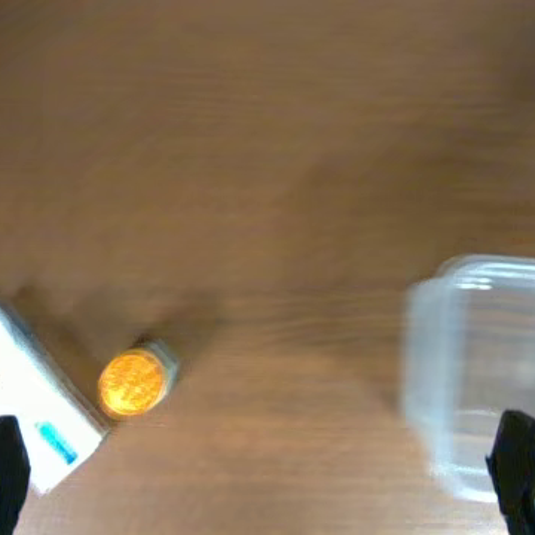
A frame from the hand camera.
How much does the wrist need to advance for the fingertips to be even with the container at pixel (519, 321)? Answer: 23.7 cm.
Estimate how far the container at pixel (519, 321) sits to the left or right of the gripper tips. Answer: Right: 19.3 cm.
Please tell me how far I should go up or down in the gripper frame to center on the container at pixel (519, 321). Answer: Down: 12.3 cm.
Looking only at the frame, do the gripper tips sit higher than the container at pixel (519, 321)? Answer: No.
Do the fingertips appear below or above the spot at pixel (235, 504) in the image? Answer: Above.
